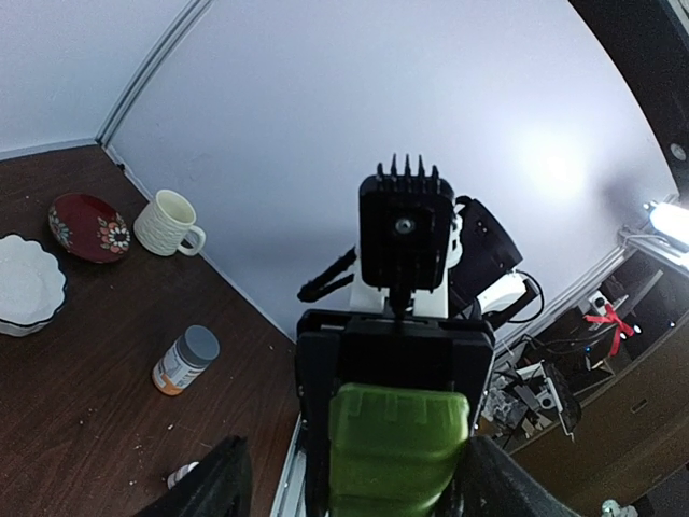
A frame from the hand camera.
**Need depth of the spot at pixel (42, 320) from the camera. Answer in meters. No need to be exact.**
~0.31 meters

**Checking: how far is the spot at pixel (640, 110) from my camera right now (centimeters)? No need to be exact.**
~58 centimeters

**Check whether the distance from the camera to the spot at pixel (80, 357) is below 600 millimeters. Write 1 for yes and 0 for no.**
1

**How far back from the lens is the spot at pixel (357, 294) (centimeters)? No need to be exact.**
~20 centimeters

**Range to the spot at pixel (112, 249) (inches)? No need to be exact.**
~20 inches

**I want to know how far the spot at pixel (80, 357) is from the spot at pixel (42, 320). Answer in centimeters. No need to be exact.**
~8 centimeters

